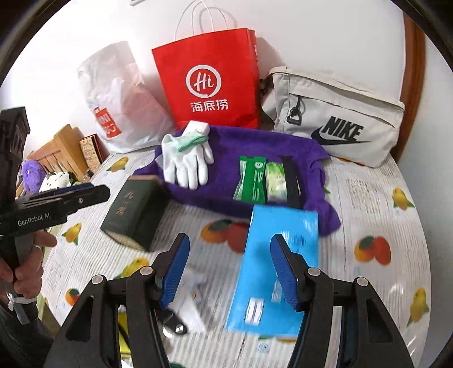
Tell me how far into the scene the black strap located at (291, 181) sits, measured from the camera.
11.1 in.

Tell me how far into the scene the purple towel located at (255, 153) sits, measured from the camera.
14.9 in.

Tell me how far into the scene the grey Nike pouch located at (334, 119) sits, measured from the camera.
11.3 in.

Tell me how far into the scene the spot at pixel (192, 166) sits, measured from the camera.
12.8 in.

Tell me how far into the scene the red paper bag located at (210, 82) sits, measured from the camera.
13.3 in.

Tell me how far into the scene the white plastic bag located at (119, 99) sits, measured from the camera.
12.3 in.

